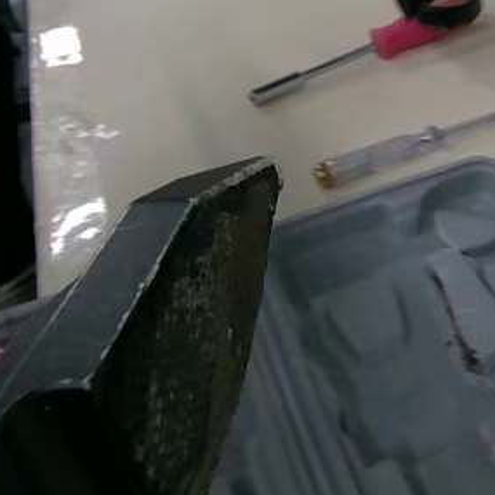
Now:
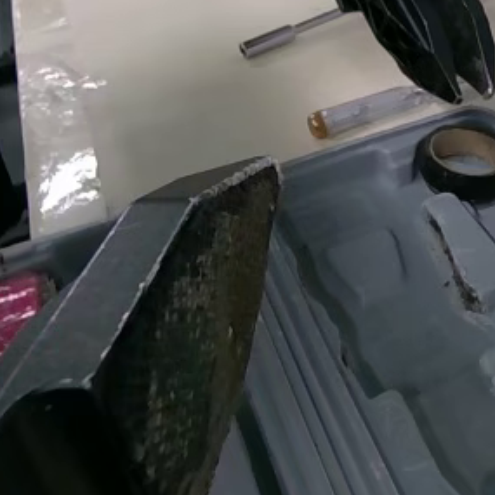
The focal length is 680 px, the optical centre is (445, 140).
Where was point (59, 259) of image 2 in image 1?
hidden
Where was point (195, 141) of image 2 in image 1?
hidden
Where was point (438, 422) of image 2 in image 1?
[436, 493]
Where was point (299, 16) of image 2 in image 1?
[308, 63]
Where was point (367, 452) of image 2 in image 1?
out of view
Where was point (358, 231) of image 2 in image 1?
[361, 289]
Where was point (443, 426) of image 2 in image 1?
out of view
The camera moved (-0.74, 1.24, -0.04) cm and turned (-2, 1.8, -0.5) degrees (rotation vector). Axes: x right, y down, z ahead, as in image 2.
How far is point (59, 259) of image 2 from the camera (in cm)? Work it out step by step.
In image 1: hidden, so can't triangulate
Estimated depth ≈ 24.1 cm
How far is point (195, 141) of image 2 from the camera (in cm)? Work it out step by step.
In image 1: hidden, so can't triangulate
Estimated depth ≈ 32.4 cm
